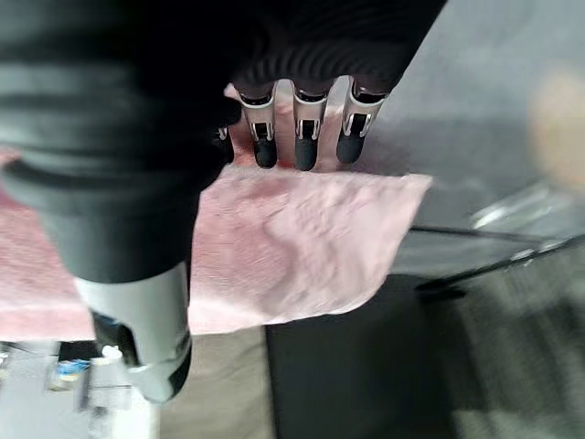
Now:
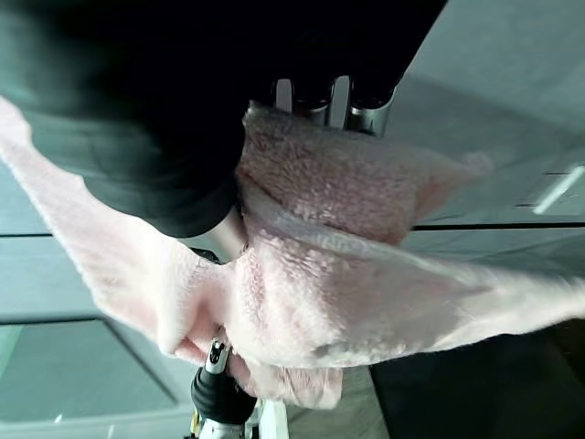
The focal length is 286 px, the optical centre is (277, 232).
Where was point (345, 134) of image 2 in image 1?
moved
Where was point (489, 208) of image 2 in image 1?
[443, 218]
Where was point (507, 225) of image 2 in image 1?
[447, 234]
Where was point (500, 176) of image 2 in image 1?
[478, 191]
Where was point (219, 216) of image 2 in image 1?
on the gripper
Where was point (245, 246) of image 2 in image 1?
moved
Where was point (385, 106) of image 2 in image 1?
on the gripper
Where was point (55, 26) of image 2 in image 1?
on the gripper
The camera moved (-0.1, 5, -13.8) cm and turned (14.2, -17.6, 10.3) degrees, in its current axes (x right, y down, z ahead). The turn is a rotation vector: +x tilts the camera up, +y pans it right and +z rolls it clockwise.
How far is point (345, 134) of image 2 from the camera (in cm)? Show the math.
Match in image 1: it moved, so can't triangulate
Estimated depth ≈ 12.5 cm
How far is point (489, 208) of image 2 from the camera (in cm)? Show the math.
Match in image 1: (443, 218)
Lens distortion: small
Without the rotation = (443, 218) rotated by (-14.2, 17.6, -10.3) degrees = (593, 248)
Shift in x = 593 - 489 = 104 px
Pixels from centre = 593 - 277 = 316 px
Depth = (focal length * move right - pixels from centre * move ahead) / shift = (286 * (-0.1) - 316 * (-13.8)) / 104 = (-28.6 - (-4360.8)) / 104 = 4332.2 / 104 = 41.7 cm
